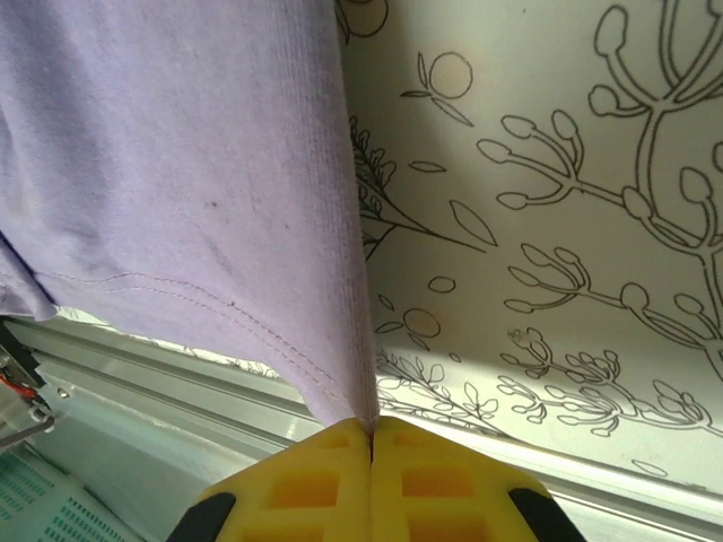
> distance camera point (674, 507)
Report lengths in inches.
About 3.9 in from the camera.
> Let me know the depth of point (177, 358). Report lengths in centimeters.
Point (177, 358) sits about 18.6 cm away.
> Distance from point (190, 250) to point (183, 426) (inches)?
The distance is about 6.0 in.
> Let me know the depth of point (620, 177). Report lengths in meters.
Somewhere near 0.063 m.
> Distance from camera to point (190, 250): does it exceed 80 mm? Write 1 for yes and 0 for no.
1
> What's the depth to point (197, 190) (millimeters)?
Approximately 106 mm.
